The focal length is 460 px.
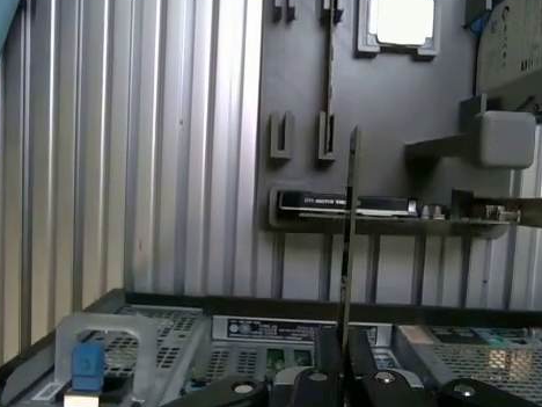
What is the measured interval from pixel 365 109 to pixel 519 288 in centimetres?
20.1

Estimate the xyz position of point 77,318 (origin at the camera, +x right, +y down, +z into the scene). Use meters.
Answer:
(-0.098, 0.058, 0.237)

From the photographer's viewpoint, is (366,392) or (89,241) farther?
(89,241)

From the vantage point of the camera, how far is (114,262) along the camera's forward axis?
37.1 cm

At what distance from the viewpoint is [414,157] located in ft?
1.163

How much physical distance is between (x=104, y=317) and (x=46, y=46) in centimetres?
23.6

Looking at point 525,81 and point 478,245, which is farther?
point 478,245

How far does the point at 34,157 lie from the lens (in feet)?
1.206

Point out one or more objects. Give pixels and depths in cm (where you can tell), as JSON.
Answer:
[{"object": "ram", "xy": [350, 229]}, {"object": "square processor chip", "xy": [401, 15], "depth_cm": 34.4}, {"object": "fixture plate", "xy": [305, 100], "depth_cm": 36.0}]

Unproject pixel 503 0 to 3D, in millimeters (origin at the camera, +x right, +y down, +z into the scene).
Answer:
(167, -146, 316)

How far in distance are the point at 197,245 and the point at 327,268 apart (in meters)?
0.107

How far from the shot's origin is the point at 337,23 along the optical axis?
35.6 centimetres

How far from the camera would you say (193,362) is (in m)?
0.278

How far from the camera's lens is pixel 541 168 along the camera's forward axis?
369mm

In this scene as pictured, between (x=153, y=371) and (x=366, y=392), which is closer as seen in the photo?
(x=366, y=392)

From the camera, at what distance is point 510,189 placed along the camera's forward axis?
0.369 m

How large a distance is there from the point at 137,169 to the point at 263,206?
104 mm

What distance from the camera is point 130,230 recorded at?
37.0cm
